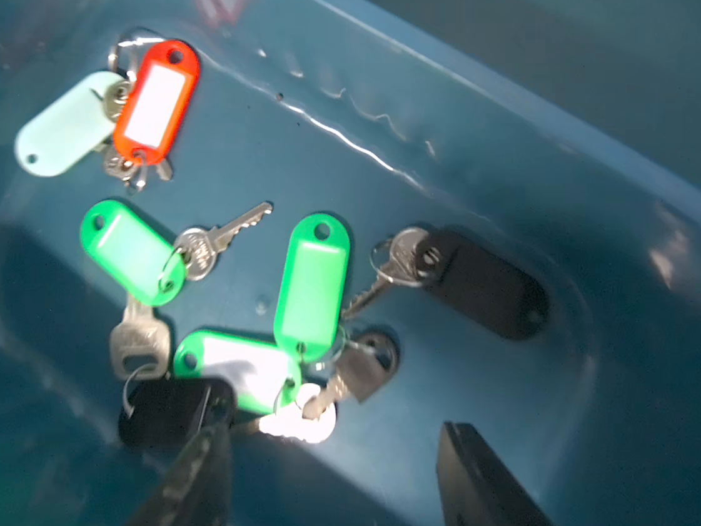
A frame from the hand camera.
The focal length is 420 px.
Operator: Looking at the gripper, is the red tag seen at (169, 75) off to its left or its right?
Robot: left
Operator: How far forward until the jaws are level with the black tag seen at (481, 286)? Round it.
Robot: 2 inches
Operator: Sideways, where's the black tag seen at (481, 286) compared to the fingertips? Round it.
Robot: right 2 inches
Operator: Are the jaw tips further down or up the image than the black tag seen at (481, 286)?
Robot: down
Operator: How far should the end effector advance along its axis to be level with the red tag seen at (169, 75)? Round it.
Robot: 4 inches
